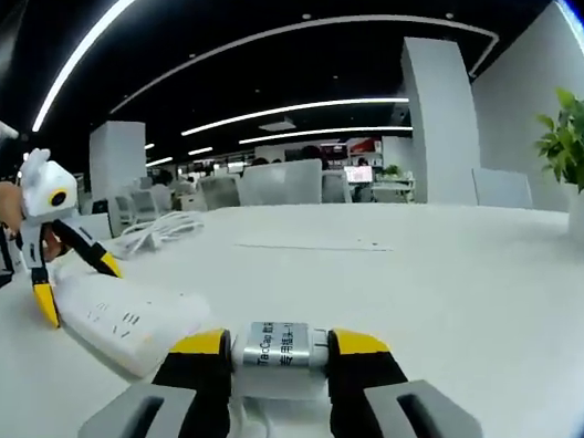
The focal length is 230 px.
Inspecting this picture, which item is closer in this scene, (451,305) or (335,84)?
(451,305)

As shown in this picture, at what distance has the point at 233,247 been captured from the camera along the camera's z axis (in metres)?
0.395

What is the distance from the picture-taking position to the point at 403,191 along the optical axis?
206.4cm

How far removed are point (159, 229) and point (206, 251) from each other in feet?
0.499

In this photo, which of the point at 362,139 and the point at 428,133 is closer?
the point at 428,133

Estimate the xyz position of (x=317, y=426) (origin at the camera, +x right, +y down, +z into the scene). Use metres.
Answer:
(0.014, 0.098, 0.078)

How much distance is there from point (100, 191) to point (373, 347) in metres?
5.414

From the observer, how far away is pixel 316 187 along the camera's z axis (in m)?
1.099

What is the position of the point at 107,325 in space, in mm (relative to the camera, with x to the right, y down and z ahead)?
(-130, 74, 114)

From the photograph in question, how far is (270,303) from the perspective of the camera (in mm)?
206

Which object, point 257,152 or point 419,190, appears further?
point 257,152

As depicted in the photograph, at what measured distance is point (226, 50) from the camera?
8.220 ft

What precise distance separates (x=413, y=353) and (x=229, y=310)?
0.513ft

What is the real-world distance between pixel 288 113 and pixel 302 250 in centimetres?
517.9

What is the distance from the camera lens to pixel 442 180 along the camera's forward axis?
6.923ft

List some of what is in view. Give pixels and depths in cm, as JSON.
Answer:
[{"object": "power strip", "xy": [131, 316], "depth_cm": 12.6}, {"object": "charger", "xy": [282, 357], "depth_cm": 9.4}]

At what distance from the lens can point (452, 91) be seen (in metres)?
1.842

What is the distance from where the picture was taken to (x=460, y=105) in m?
1.849
